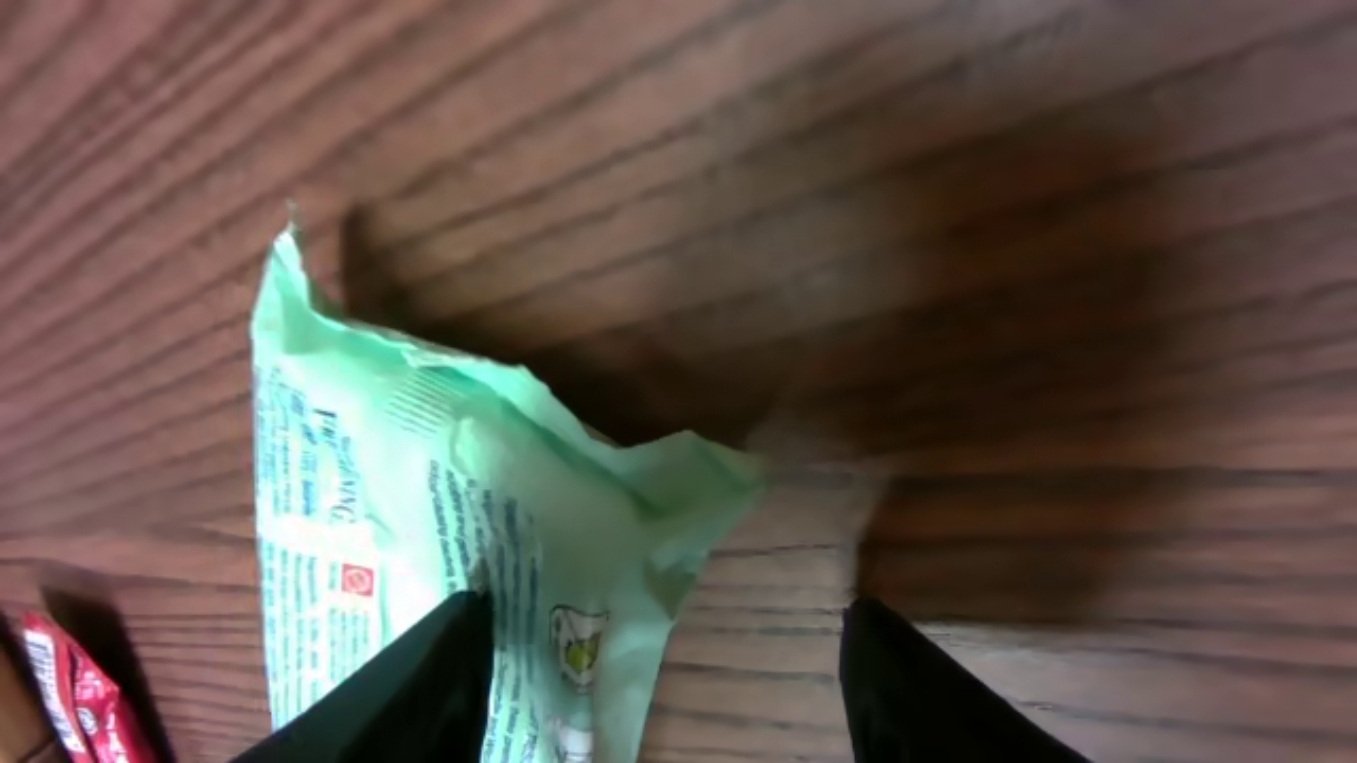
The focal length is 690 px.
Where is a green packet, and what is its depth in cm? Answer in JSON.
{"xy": [439, 488], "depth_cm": 9.6}
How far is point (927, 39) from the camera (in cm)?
7.7
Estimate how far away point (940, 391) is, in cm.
8.8
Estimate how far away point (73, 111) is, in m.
0.127
